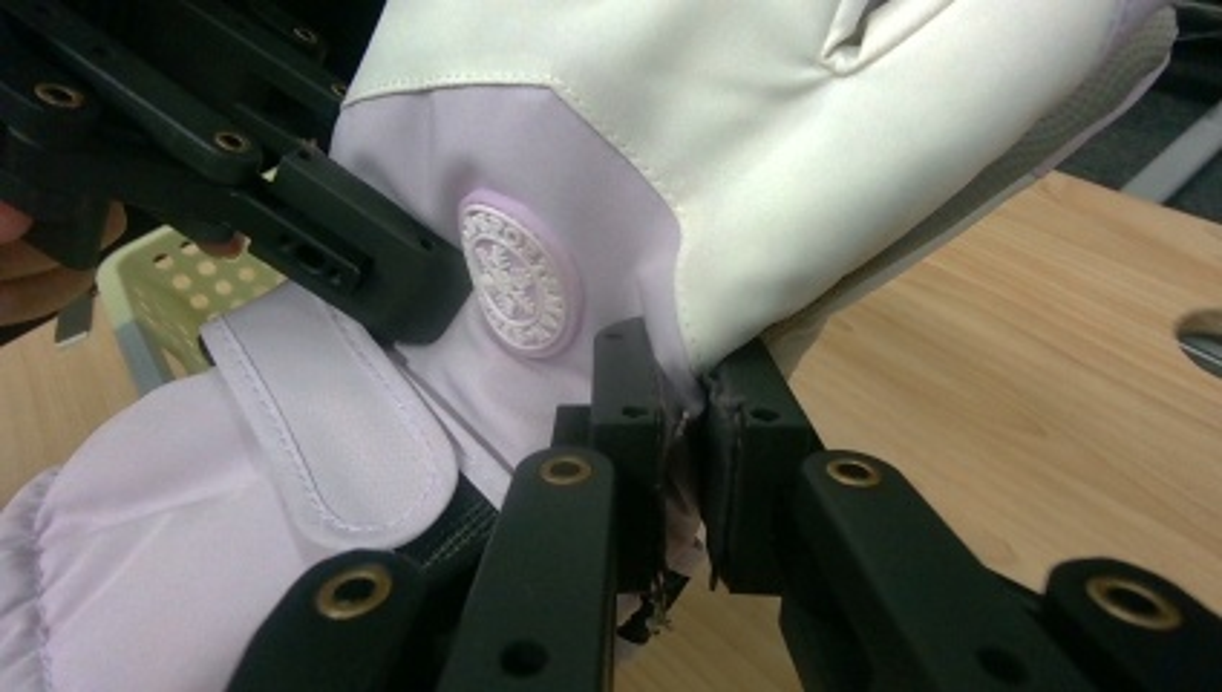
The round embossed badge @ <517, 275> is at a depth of 11 cm.
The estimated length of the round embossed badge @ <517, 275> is 3 cm.
